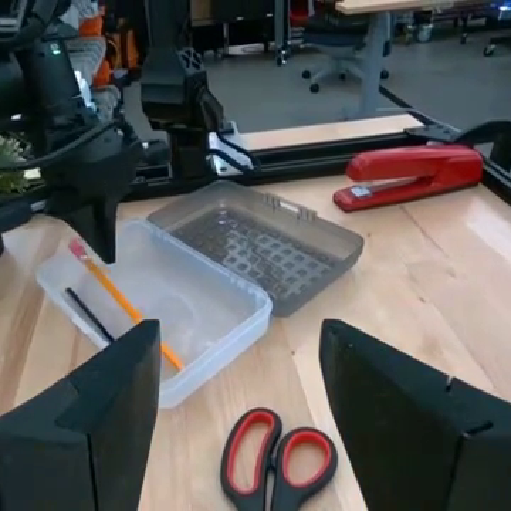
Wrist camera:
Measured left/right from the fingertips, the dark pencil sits 9.6 centimetres left.
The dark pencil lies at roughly 42.4 centimetres from the camera.
